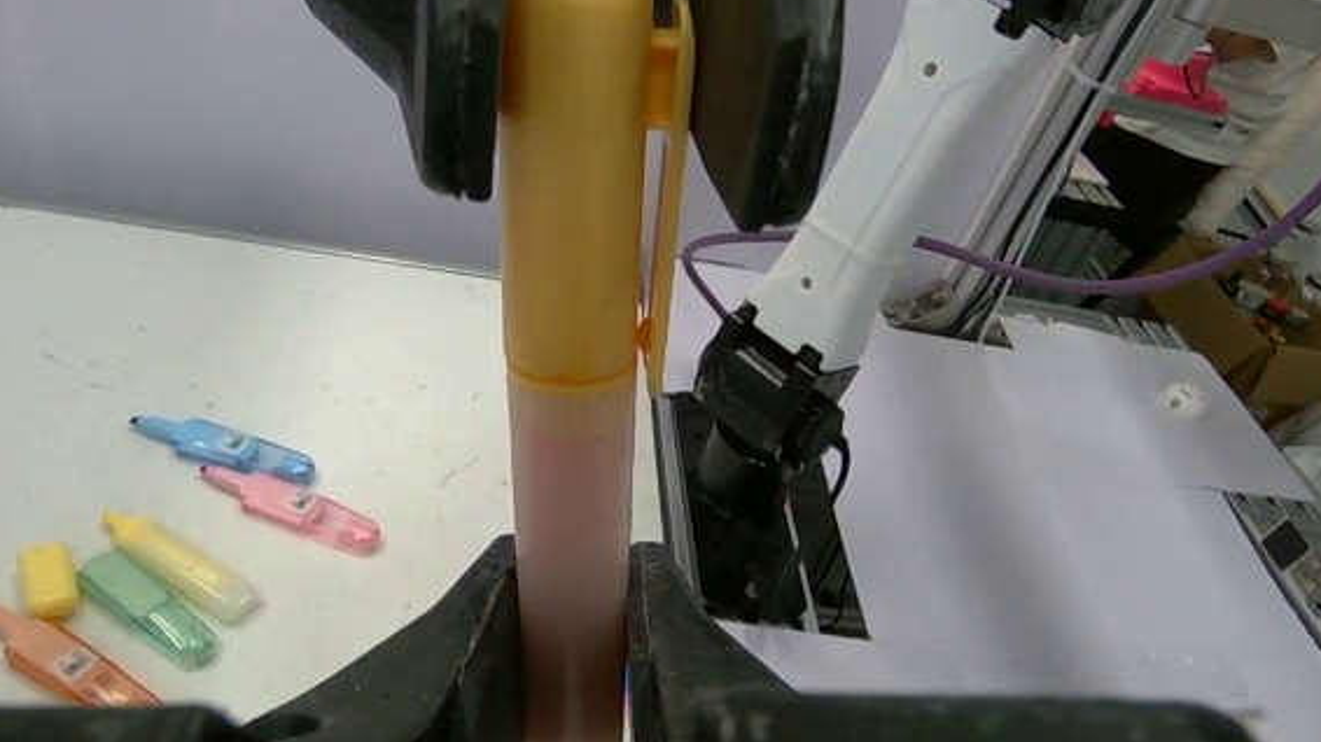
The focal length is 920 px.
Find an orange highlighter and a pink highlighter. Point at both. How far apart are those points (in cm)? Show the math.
Orange highlighter: at (43, 652), depth ≈ 43.9 cm
Pink highlighter: at (267, 495), depth ≈ 53.9 cm
Difference across the image ≈ 10.1 cm
Depth difference = 53.9 - 43.9 = 10.0 cm
Distance = sqrt(difference across the image^2 + depth difference^2) = sqrt(10.1^2 + 10.0^2) = 14.2 cm
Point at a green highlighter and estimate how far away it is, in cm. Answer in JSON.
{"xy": [110, 577], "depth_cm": 47.5}
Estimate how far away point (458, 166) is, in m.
0.068
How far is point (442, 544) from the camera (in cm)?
55.5
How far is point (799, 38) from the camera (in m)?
0.069
